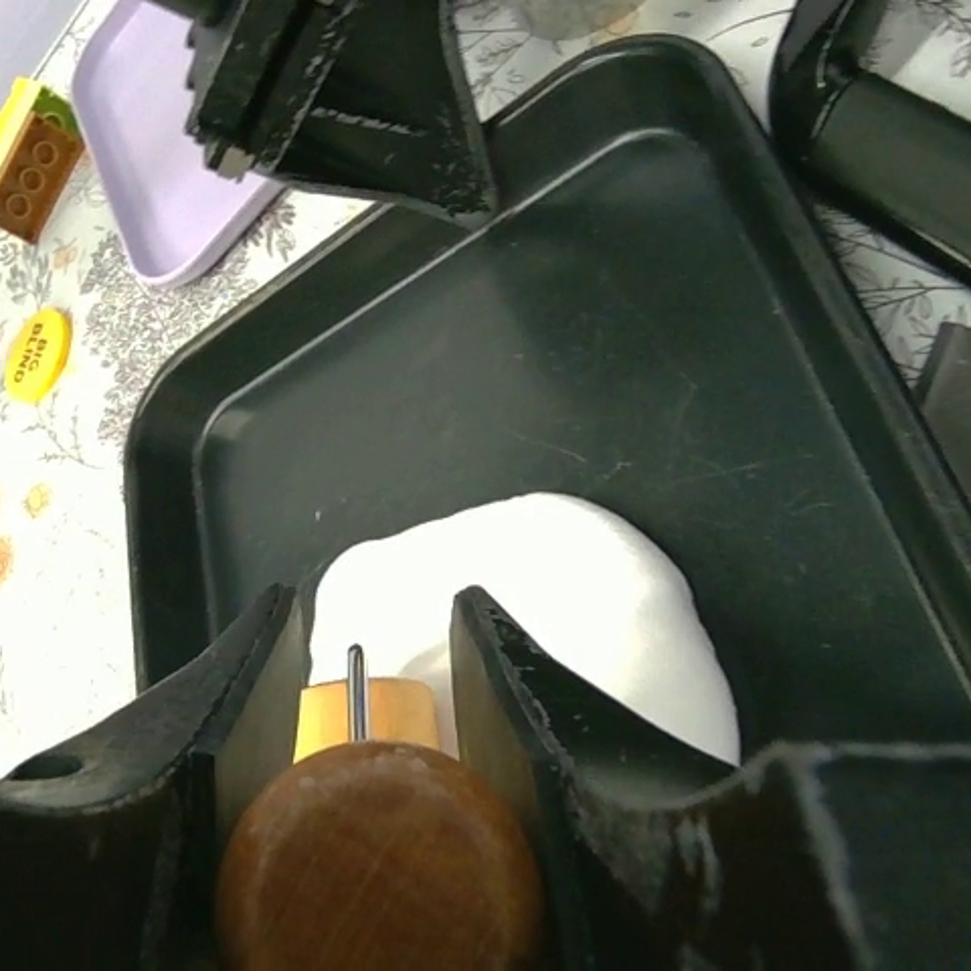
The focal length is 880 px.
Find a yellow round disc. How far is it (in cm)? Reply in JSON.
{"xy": [43, 338], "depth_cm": 44.6}
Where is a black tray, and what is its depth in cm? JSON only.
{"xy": [609, 352], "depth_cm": 24.6}
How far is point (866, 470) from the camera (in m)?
0.192
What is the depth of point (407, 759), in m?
0.079
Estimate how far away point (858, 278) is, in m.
0.212
